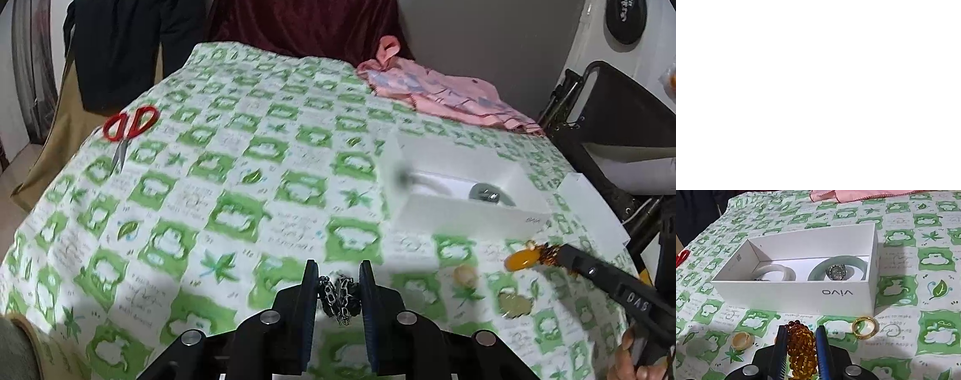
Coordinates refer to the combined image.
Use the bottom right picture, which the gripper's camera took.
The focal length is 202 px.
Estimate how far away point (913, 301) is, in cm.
16.6
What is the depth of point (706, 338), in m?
0.226
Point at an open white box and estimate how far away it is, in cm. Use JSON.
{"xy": [799, 291], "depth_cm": 18.1}
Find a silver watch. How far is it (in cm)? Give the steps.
Location: (836, 272)
Endpoints: (825, 272), (846, 272)
Span in the image = 846 − 825 = 21 px
Physical span ≈ 2.4 cm
Depth = focal length × physical span / span in the image = 202 × 2.4 / 21 = 23.1 cm
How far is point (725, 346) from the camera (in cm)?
20.6
